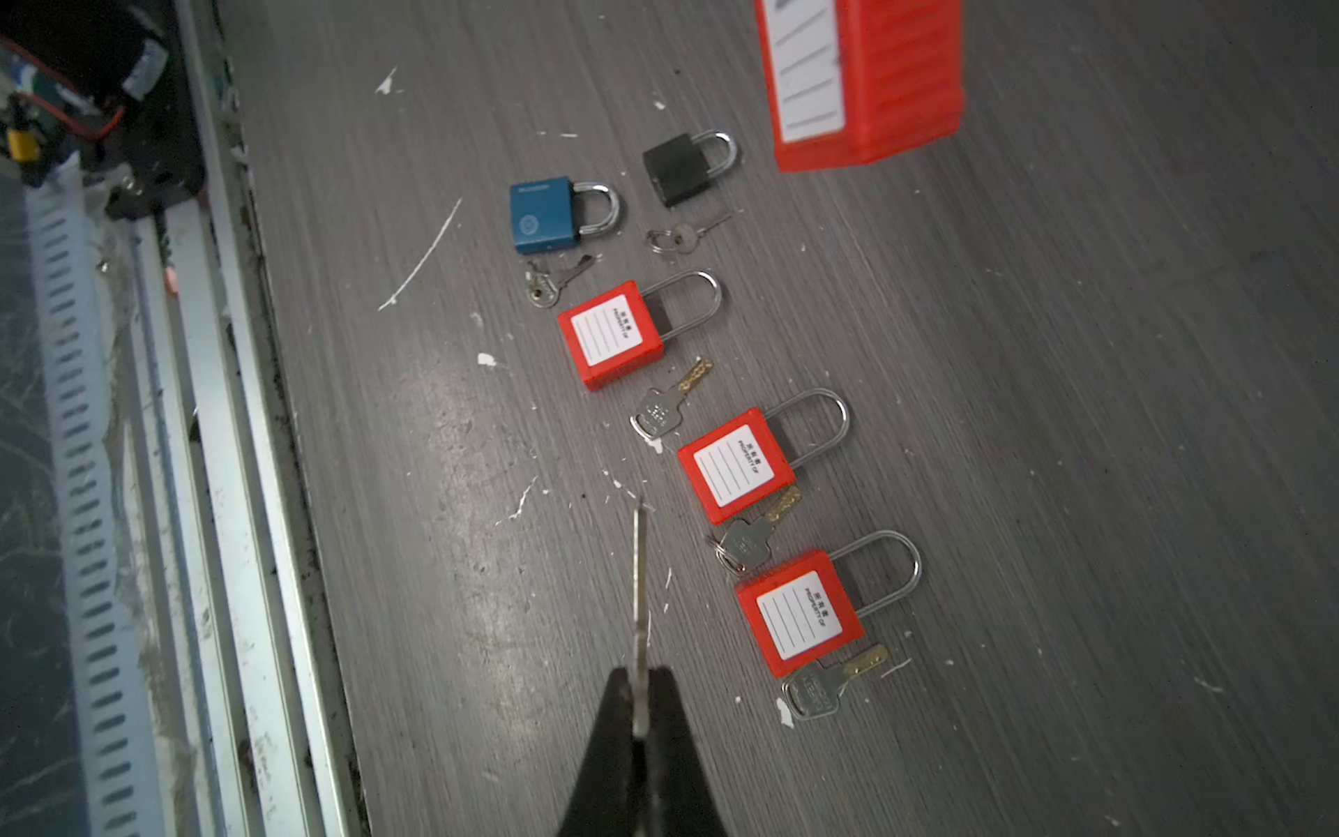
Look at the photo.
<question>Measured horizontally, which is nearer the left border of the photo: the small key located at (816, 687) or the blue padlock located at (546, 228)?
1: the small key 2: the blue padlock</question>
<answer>2</answer>
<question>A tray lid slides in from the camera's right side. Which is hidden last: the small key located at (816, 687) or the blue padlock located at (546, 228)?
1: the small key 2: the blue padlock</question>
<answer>2</answer>
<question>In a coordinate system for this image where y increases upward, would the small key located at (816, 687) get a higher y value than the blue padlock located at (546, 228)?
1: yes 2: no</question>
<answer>2</answer>
